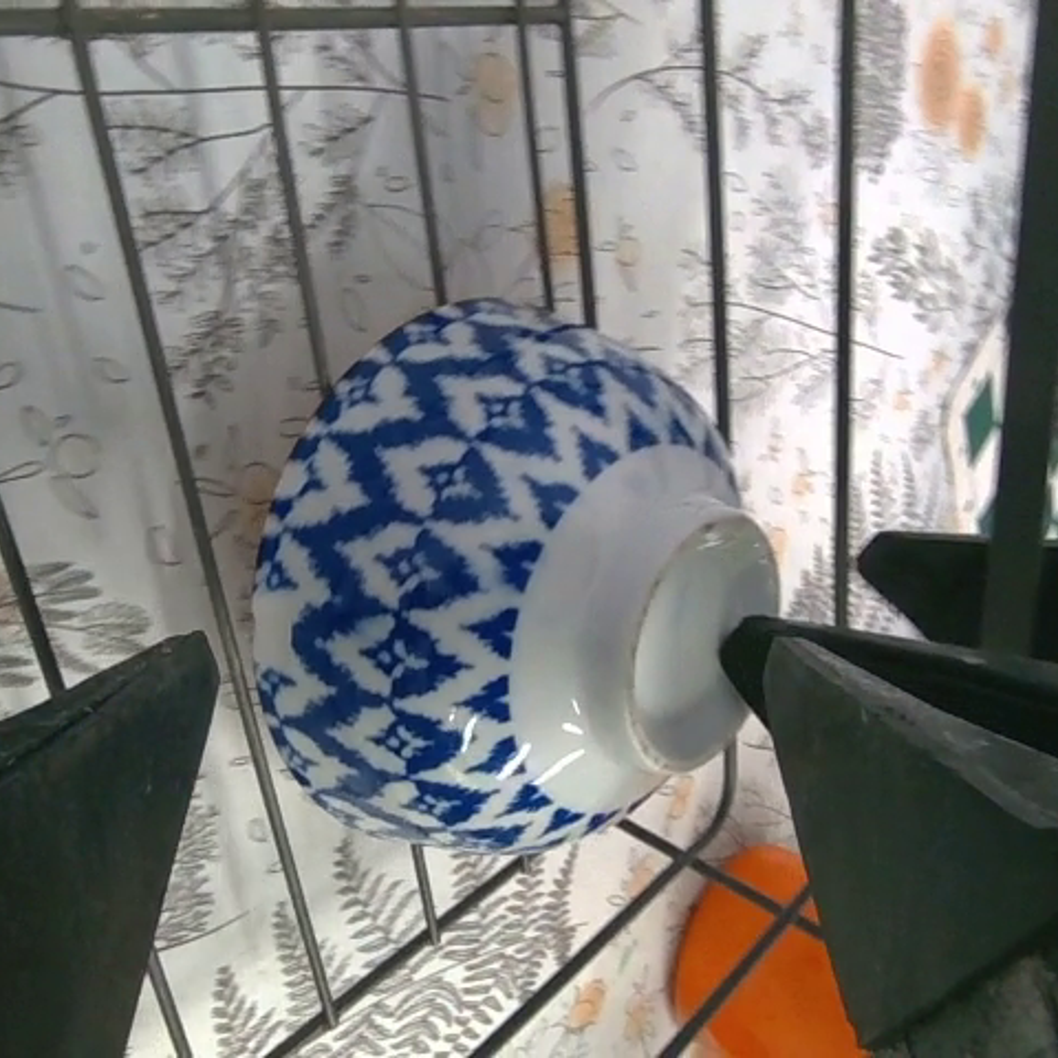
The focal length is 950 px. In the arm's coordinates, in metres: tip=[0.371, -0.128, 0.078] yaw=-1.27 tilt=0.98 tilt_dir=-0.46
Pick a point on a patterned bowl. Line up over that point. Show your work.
Patterned bowl: at (514, 556)
Spot straight below the gripper: (482, 658)
Error right in the picture ≈ 0.005 m
Error up in the picture ≈ 0.015 m
Picture right, in the arm's axes = (cos(yaw), sin(yaw)) = (cos(-1.27), sin(-1.27)) = (0.296, -0.955)
Picture up, in the arm's axes = (-sin(yaw), cos(yaw)) = (0.955, 0.296)
Move = error right × picture right + error up × picture up = 0.005 × (0.296, -0.955) + 0.015 × (0.955, 0.296) = (0.016, 0.000) m
Goal = tip + move = (0.371, -0.128) + (0.016, 0.000) = (0.387, -0.128) m
Distance to move = √(0.016² + 0.000²) = 0.016 m
Lined up before the move (within 0.02 m)? 0.016 < 0.02, so yes
